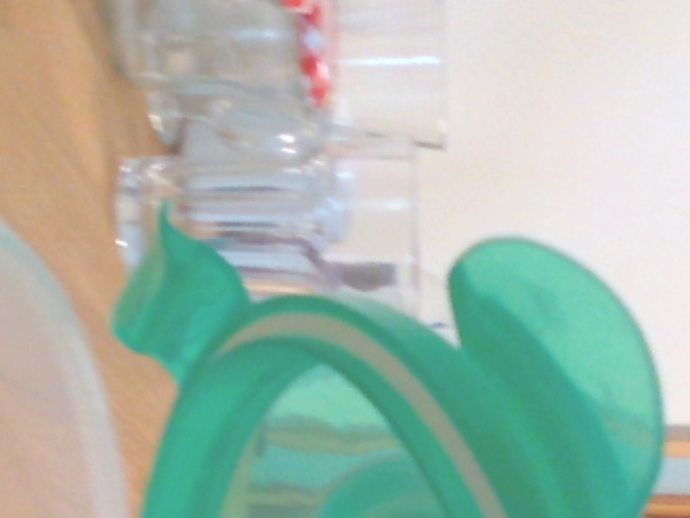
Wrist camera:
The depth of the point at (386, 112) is 66cm.
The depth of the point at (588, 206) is 82cm.
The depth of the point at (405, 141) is 61cm.
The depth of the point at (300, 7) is 51cm.
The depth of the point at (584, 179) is 80cm.
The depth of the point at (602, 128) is 77cm.
